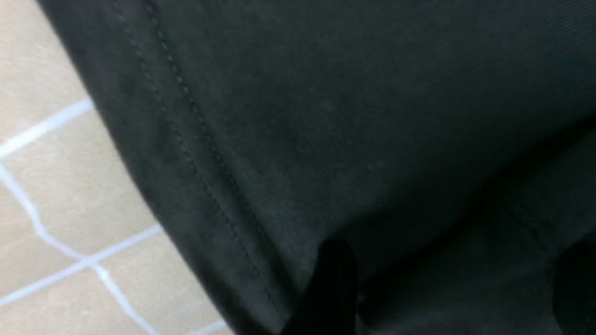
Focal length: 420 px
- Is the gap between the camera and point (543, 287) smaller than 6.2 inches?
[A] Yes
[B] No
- [A]
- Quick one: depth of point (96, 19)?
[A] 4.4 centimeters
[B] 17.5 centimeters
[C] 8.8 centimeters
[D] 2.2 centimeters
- [C]
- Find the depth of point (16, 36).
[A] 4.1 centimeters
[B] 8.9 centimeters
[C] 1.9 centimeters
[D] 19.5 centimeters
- [B]
